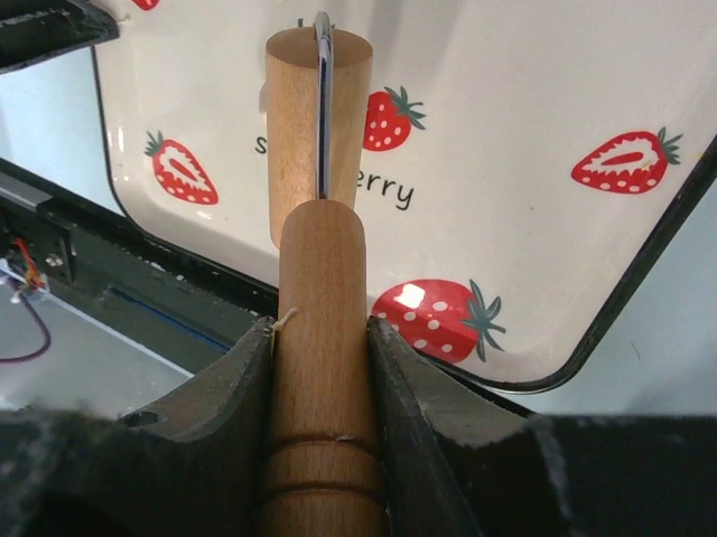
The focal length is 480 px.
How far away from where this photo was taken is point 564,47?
0.22 metres

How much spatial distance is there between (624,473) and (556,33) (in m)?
0.23

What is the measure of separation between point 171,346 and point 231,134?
0.809 feet

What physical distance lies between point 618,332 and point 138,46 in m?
0.35

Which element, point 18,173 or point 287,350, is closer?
point 287,350

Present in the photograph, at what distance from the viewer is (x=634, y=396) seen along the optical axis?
30.1 centimetres

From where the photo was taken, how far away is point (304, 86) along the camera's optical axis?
165 millimetres

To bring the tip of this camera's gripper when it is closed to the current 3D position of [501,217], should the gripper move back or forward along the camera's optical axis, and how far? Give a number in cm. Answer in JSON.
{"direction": "forward", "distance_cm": 12.5}

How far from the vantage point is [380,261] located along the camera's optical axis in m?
0.32

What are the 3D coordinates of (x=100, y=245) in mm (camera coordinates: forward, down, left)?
(434, -21, 242)

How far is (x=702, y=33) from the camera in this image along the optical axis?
202mm

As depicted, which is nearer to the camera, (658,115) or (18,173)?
(658,115)

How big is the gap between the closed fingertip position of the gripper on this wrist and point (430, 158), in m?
0.15

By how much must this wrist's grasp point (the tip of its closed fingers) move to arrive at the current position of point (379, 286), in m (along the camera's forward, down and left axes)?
(0.183, -0.005, -0.025)

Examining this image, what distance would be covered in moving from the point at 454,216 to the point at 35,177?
396mm

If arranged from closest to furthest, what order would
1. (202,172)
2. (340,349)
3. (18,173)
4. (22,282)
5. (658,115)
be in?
(340,349) < (658,115) < (202,172) < (18,173) < (22,282)

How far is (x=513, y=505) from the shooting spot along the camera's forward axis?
0.159ft

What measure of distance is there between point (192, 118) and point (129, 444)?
0.32m

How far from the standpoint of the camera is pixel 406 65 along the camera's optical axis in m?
0.25

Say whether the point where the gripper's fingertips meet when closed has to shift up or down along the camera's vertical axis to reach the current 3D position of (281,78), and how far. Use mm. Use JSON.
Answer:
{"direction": "up", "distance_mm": 84}

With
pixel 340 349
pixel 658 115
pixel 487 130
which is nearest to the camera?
pixel 340 349

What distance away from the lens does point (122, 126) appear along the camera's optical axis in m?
0.34

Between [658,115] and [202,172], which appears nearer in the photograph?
[658,115]

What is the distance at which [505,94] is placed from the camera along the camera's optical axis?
242mm

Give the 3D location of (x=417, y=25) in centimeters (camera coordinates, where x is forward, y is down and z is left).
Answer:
(24.0, -12.0, -2.9)

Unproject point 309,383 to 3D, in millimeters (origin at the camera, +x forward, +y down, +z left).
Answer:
(112, 27, 12)

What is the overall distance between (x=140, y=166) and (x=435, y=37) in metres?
0.24
